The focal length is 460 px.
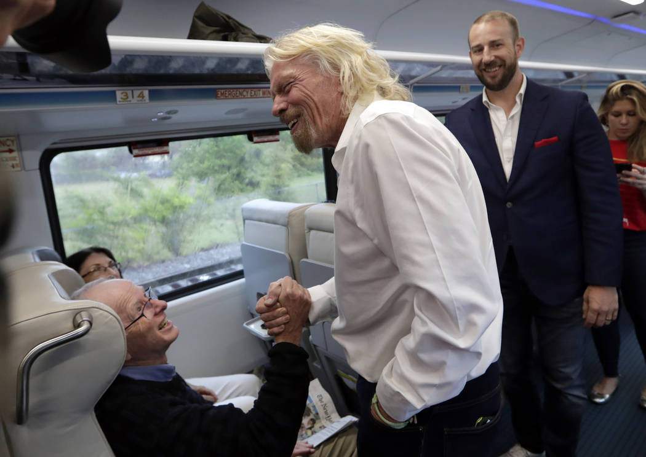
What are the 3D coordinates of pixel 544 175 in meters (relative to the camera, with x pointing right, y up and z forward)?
(1.03, 0.25, 2.13)

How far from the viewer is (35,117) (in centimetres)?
248

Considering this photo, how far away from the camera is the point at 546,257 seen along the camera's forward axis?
219 centimetres

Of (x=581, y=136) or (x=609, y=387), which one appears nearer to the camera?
(x=581, y=136)

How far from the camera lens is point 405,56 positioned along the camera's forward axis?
2.87 meters

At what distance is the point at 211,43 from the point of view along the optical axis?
85.7 inches

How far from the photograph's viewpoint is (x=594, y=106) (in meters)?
8.84

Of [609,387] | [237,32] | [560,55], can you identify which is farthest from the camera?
[560,55]

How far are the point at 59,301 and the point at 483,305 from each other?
3.84 feet

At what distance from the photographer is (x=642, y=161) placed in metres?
3.06

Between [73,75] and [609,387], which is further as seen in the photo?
[609,387]

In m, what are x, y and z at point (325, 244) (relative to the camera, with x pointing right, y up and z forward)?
(0.02, -0.10, 2.84)

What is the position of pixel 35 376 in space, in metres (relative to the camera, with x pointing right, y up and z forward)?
(-0.74, -0.39, 1.19)

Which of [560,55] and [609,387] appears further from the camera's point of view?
[560,55]

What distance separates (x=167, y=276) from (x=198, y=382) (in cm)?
116

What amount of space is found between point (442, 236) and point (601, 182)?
54.9 inches

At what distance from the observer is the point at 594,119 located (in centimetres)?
211

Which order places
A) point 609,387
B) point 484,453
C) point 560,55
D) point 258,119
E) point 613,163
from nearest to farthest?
point 484,453 < point 613,163 < point 609,387 < point 258,119 < point 560,55

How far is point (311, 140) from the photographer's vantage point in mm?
1548

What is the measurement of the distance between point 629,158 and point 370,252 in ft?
9.00

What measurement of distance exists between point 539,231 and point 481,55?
96cm

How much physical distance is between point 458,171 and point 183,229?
3204mm

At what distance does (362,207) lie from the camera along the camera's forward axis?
1.24 m
